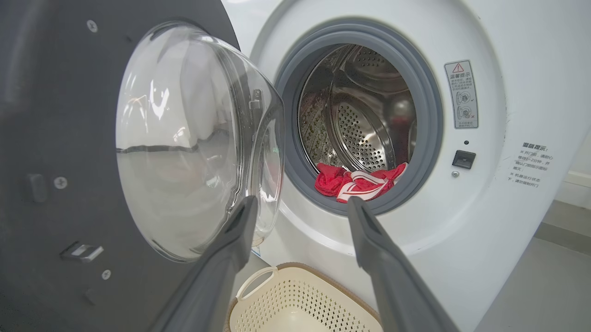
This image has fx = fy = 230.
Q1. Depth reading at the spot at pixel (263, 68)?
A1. 18.5 inches

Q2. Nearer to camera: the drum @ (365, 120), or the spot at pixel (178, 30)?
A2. the spot at pixel (178, 30)

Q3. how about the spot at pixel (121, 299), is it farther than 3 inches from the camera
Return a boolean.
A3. true

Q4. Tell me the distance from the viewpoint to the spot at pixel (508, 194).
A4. 10.1 inches

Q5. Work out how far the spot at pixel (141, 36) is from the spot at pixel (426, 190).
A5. 15.1 inches

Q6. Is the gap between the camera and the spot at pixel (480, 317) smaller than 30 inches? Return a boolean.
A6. true

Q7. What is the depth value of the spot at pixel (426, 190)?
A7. 13.2 inches

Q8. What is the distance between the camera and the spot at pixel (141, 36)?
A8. 7.1 inches

